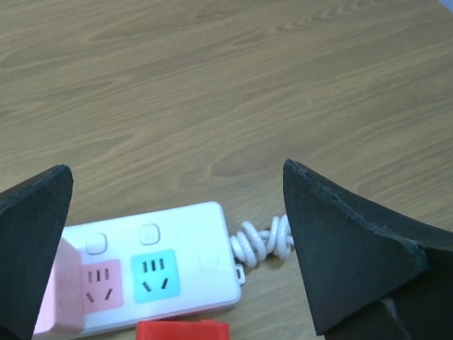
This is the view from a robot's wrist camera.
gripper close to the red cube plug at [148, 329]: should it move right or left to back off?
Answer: Right
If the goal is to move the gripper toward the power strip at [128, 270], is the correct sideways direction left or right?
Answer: Left
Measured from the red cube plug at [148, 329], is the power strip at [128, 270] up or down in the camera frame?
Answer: Up
